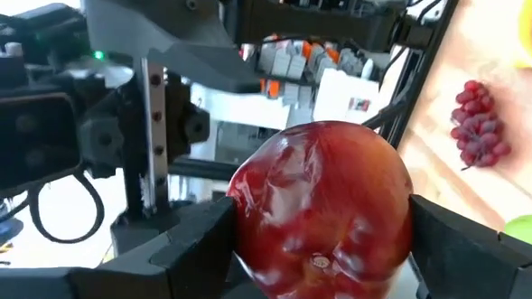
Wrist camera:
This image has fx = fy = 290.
If two balls were rolled at equal speed straight from the camera, one to the banana @ (528,60) and one to the red apple @ (320,188), which object would be hit later, the banana @ (528,60) or the red apple @ (320,188)? The banana.
One person says the red apple @ (320,188) is left of the banana @ (528,60) in the camera view; another says right. Which word did the mistaken person use: right or left? Right.
Suppose the left side of the image were blacked out. Would the banana @ (528,60) be hidden? No.
